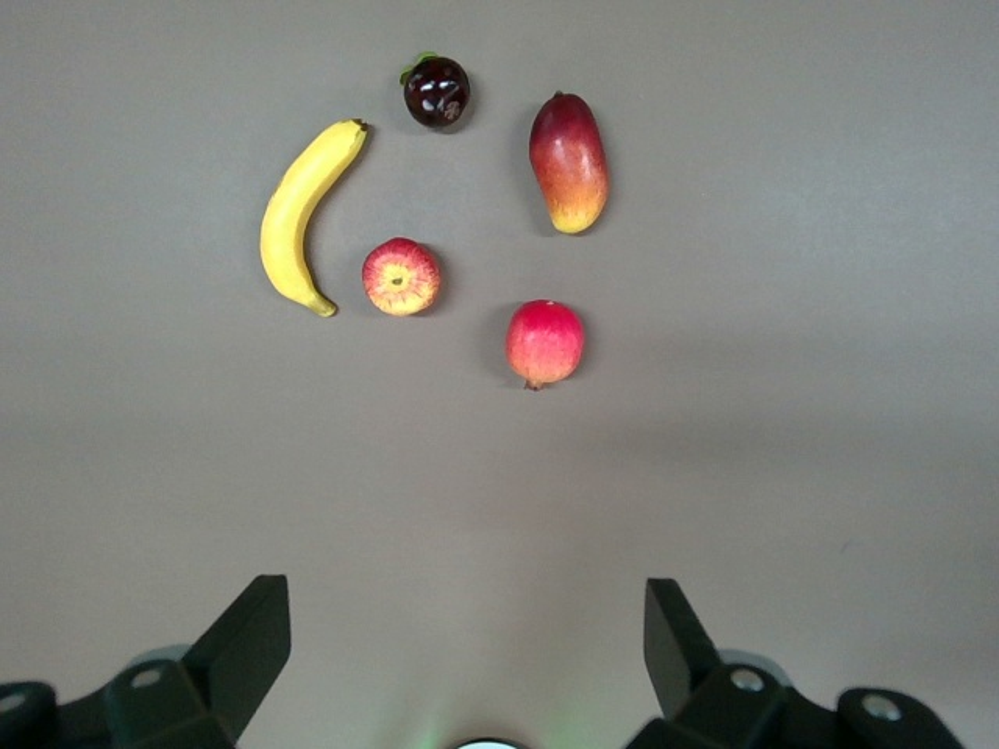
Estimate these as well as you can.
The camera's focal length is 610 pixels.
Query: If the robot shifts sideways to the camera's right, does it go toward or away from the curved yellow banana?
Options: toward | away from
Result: away from
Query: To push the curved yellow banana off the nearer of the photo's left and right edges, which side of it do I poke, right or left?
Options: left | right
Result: right
